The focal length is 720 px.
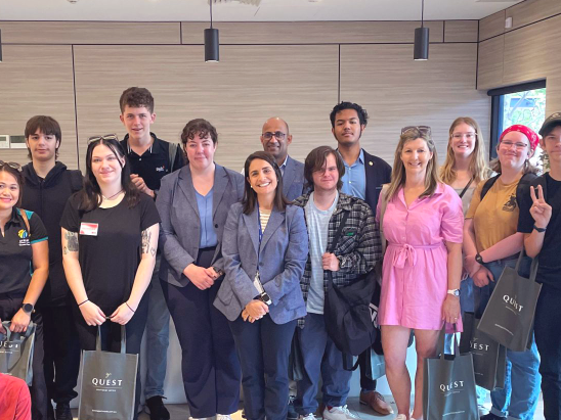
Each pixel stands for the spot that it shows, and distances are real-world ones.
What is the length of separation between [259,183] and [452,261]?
1.05 metres

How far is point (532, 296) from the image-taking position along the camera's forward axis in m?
3.47

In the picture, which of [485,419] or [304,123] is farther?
[304,123]

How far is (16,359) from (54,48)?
15.5 feet

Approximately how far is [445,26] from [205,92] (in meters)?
2.63

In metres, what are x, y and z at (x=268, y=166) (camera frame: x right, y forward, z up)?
(-0.06, 3.51, 0.21)

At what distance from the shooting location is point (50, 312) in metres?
3.73

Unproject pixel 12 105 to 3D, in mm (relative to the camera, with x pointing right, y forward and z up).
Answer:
(-2723, 7297, 1057)

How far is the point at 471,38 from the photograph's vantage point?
312 inches

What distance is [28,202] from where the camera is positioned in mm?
3745

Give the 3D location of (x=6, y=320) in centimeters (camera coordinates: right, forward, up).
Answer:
(-135, 345, -54)

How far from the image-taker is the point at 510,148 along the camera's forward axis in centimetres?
366

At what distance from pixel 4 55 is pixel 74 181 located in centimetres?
406

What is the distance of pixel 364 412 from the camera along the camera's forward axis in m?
4.28

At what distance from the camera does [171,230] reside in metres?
3.76

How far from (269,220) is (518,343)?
134 cm

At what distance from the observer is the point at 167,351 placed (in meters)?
4.25

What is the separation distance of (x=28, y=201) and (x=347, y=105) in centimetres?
180

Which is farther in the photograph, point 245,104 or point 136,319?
point 245,104

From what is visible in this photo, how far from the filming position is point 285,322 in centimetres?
351

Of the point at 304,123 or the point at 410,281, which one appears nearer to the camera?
the point at 410,281
